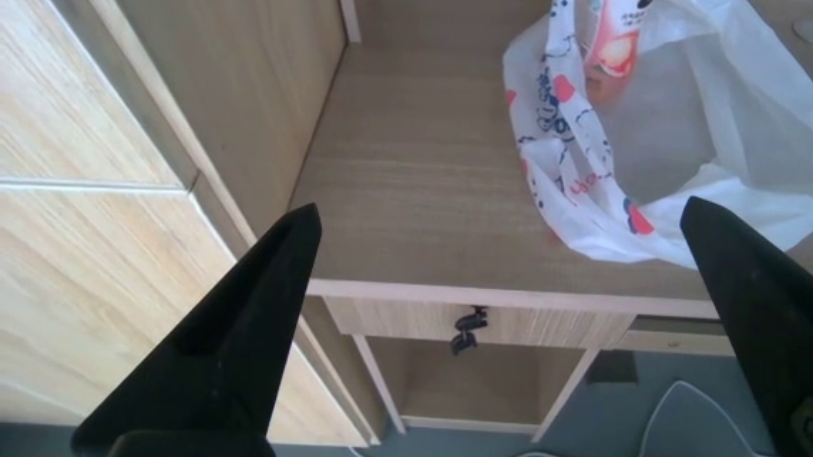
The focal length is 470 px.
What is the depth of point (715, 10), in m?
0.45
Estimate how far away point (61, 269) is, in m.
0.37
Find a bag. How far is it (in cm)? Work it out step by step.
Position in the image: (719, 130)
Edge pixels: (538, 207), (777, 40)
Size in pixels = √((777 - 538)² + (207 - 40)²) = 292 px
Actual size ≈ 26.0 cm
Depth = focal length · actual size / size in pixels = 470 · 26.0 / 292 = 41.8 cm
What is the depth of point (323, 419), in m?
0.72
